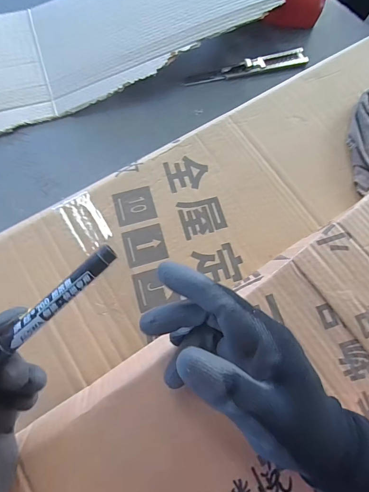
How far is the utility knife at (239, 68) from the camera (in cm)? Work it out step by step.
Edges: (183, 83), (309, 58)
Actual size across the view ~ 20.6 cm
Apparent size = sqrt((309 - 183)**2 + (83 - 58)**2) = 128 px
Focal length ~ 320 px
Depth = focal length * actual size / apparent size = 320 * 20.6 / 128 = 51.5 cm
